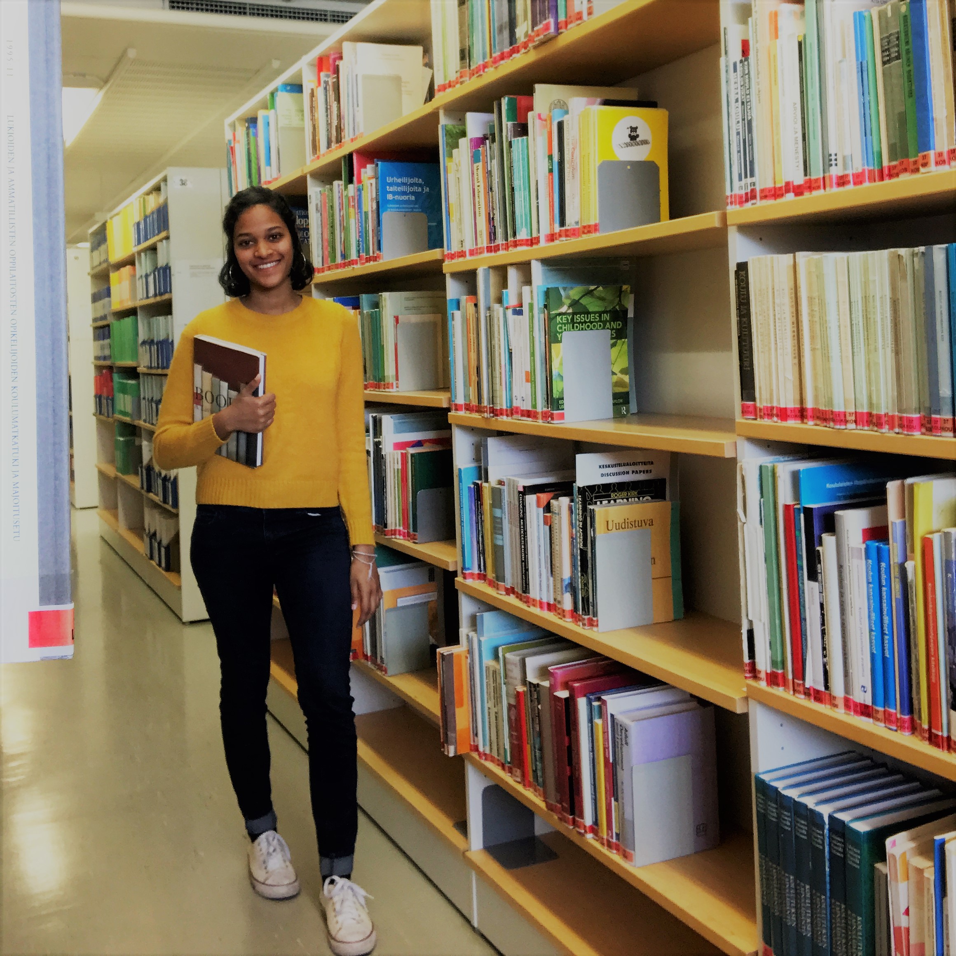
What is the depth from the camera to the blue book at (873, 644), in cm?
134.6
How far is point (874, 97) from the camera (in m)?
1.30
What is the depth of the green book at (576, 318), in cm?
208.0
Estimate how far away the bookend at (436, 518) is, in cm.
284.6
